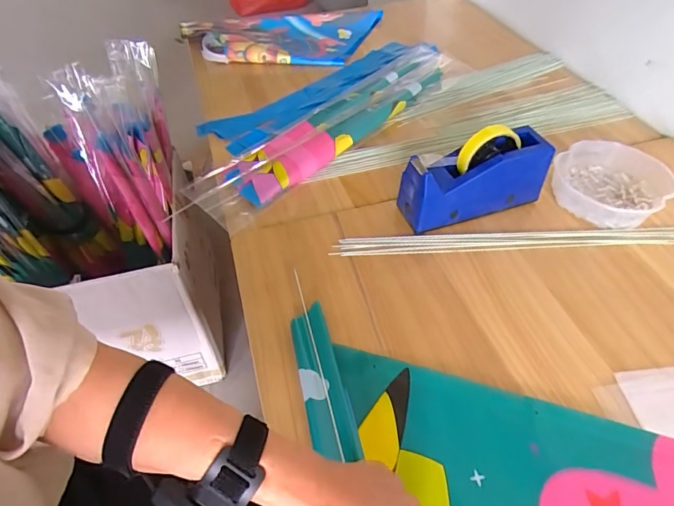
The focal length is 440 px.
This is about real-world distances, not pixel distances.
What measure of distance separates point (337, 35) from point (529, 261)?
0.82 metres

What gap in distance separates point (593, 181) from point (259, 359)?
1.886 ft

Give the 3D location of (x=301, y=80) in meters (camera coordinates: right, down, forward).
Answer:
(-0.086, -0.415, 1.051)

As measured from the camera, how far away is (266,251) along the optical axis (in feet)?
1.99

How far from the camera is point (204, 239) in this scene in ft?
3.41

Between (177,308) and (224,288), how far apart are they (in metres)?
0.42

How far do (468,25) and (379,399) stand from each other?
3.748 ft

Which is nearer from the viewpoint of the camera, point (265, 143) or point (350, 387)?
point (350, 387)

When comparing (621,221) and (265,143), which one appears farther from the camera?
(265,143)

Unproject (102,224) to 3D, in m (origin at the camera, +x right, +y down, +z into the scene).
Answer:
(-0.522, -0.064, 0.972)

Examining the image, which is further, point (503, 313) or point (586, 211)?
point (586, 211)

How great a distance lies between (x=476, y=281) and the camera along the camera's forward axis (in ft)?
1.86

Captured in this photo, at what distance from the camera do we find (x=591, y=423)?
435 mm

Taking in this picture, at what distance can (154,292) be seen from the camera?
0.74 meters

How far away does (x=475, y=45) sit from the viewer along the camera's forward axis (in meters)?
1.22

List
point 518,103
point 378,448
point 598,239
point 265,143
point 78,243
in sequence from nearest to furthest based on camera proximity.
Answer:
point 378,448 < point 598,239 < point 265,143 < point 518,103 < point 78,243

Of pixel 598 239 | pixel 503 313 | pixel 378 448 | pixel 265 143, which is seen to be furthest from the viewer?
pixel 265 143

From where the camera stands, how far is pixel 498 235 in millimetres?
613

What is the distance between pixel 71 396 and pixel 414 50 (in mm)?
978

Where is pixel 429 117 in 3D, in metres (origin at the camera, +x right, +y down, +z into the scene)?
(0.180, -0.264, 0.847)

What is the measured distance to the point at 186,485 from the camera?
0.32 meters

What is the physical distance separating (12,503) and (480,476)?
36.5 cm

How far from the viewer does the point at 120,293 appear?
2.390 ft
